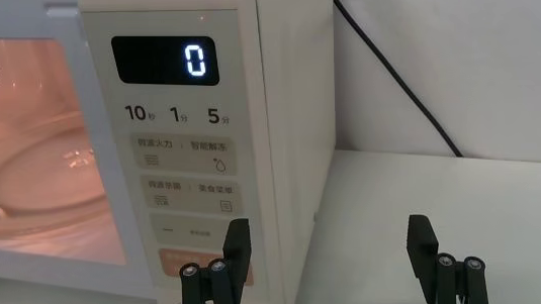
> Say the depth of the display at (156, 60). In mm, please. No need to be exact.
186 mm.
> What gripper opening do I need for the display at (156, 60)? In mm, please. No need to be exact.
23 mm.
